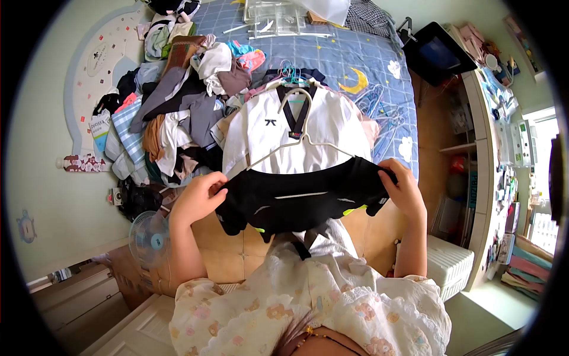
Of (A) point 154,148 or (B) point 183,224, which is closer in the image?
(B) point 183,224

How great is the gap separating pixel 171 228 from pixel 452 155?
2284 millimetres

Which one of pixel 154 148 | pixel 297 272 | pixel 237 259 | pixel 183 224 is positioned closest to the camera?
pixel 183 224

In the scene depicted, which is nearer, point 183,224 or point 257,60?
point 183,224

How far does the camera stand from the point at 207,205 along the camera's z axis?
0.327m

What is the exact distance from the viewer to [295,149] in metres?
0.821

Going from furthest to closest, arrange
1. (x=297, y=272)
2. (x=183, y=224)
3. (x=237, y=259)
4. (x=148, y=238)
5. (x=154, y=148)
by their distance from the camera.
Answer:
(x=237, y=259) → (x=148, y=238) → (x=154, y=148) → (x=297, y=272) → (x=183, y=224)

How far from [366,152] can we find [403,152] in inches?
12.21

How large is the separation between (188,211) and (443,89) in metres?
1.965

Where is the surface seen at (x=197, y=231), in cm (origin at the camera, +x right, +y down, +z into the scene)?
(-74.4, 44.5, 139.8)

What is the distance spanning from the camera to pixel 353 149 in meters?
0.791

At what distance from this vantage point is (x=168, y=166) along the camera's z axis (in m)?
0.848

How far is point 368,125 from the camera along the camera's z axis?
33.06 inches

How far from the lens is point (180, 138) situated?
798mm

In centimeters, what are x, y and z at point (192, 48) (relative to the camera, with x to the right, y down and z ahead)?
(-60.7, -85.9, 85.7)

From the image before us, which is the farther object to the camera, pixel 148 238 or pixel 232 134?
pixel 148 238

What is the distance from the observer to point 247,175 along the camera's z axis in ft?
1.135

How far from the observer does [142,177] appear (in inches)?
35.63

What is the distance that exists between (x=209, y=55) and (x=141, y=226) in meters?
1.128

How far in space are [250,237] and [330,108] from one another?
1108 millimetres

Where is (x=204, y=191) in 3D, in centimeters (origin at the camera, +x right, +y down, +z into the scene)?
(-15.0, 2.3, 31.7)

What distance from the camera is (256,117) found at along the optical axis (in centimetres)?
78.6

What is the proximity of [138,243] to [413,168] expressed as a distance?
5.901 feet
